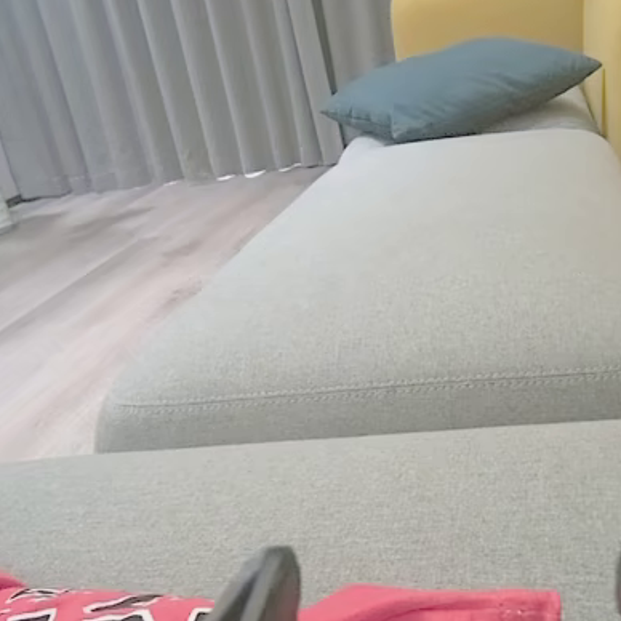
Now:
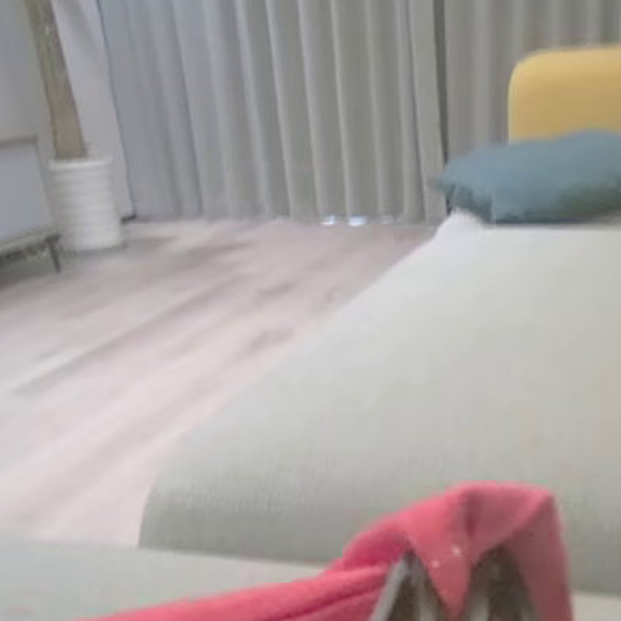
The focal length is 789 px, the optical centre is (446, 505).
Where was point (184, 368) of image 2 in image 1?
[102, 335]
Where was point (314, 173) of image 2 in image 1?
[202, 131]
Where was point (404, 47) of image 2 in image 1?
out of view
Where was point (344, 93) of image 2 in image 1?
[221, 41]
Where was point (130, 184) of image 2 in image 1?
[10, 163]
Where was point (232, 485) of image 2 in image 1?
[181, 392]
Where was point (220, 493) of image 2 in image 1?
[170, 402]
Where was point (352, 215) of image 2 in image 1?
[248, 169]
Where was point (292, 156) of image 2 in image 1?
[176, 113]
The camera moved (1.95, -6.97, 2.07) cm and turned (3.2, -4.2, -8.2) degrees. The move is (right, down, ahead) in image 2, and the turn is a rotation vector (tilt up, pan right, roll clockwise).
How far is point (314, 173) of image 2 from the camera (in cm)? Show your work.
Same point in image 1: (202, 131)
Lens distortion: small
With the camera's turn undone = (202, 131) rotated by (-3.2, 4.2, 8.2) degrees = (319, 164)
Parallax in y = 164 - 173 = -9 px, too small to triangulate
Depth by eye ≈ 369.9 cm
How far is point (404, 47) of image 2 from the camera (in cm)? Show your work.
Same point in image 1: out of view, so can't triangulate
Depth by eye ≈ 335.0 cm
